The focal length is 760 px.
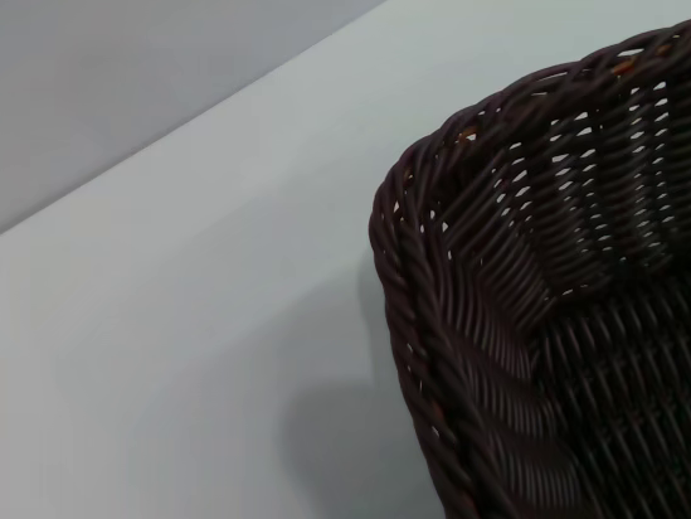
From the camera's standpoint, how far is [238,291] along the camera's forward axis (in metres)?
0.395

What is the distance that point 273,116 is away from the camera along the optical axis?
0.439 metres

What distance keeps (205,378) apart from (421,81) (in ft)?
0.652

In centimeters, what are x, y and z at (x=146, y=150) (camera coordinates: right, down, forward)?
(-11.5, -6.3, 44.6)

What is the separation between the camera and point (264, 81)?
0.449 metres

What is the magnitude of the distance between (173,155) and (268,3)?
103mm

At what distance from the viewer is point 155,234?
0.421 m

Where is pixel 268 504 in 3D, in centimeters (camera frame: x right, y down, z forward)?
(-3.5, 11.2, 35.0)

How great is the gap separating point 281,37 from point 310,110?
43mm

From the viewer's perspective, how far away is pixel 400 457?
0.349 m

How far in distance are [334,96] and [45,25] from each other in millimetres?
155

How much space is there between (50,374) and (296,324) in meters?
0.130

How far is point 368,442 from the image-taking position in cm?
35.4

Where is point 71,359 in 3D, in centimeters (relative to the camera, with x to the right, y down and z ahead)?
(-14.1, 5.2, 39.7)

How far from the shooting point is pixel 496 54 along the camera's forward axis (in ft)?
1.389

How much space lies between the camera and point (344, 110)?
0.429m

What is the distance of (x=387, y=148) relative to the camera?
41.2 centimetres

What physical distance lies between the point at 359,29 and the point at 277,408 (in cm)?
22.6
